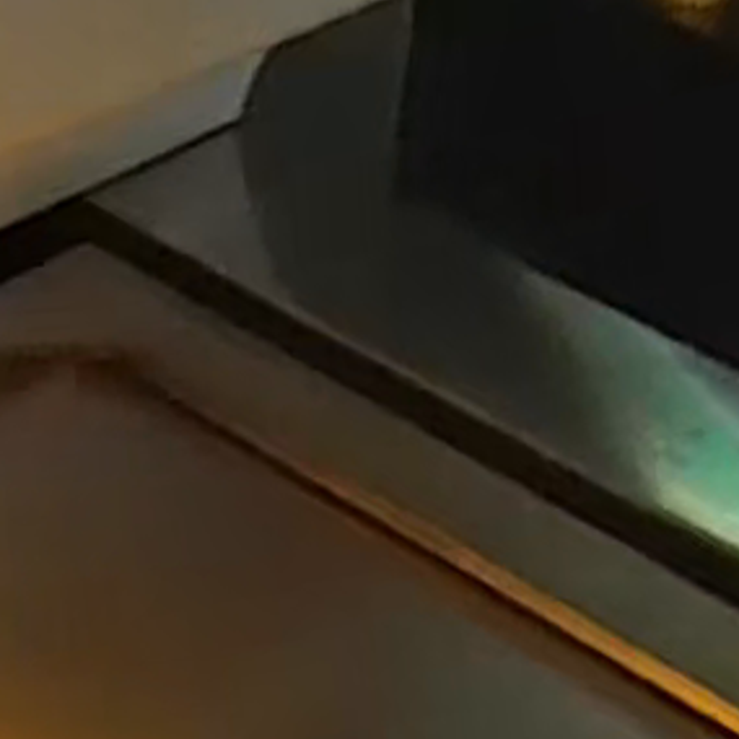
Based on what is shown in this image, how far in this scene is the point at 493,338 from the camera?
1705mm

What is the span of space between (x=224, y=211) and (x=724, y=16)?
0.525 metres

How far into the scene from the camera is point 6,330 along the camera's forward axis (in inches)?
44.73

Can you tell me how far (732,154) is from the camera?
1646mm

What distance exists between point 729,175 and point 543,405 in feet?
0.895

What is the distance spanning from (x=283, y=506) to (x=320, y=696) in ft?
0.406

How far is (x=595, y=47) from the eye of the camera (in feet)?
5.369

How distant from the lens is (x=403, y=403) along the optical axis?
3.670 feet

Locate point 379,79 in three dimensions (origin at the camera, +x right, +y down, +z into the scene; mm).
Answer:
(9, -257, 1641)

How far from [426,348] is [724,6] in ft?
1.321

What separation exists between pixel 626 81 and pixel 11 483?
0.758 meters

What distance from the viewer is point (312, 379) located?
1137 mm

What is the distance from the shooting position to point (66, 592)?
1.142 meters

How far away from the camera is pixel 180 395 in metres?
1.146

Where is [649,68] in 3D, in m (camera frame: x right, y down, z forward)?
(0.249, -0.265, 1.640)

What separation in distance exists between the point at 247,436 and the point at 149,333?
90 mm

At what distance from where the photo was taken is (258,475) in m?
1.143

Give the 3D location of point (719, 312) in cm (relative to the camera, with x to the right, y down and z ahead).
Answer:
(32.5, -5.2, 168.9)
